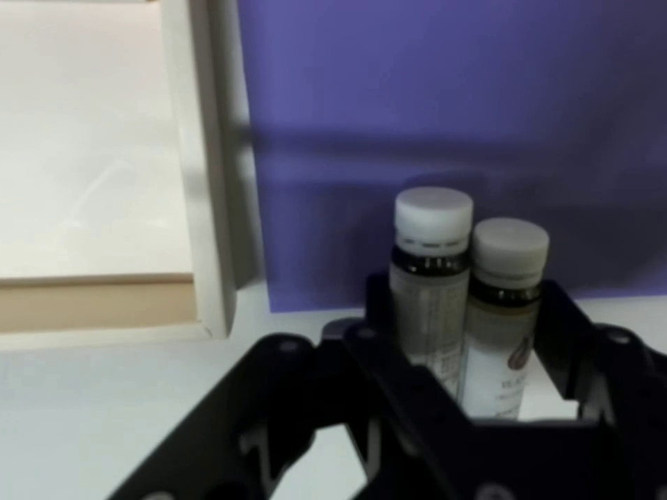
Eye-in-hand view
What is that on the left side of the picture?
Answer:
It is a shallow, white-edged tray or frame, only partly in view.
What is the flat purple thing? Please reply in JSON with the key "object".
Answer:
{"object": "purple sheet or mat"}
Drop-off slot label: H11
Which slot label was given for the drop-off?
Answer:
The drop-off slot label is H11.
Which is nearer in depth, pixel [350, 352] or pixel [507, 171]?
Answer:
Pixel [350, 352]
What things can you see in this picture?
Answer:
There are two small bottles with white caps, a purple sheet, a shallow white tray or frame, and a black gripper on a white surface.
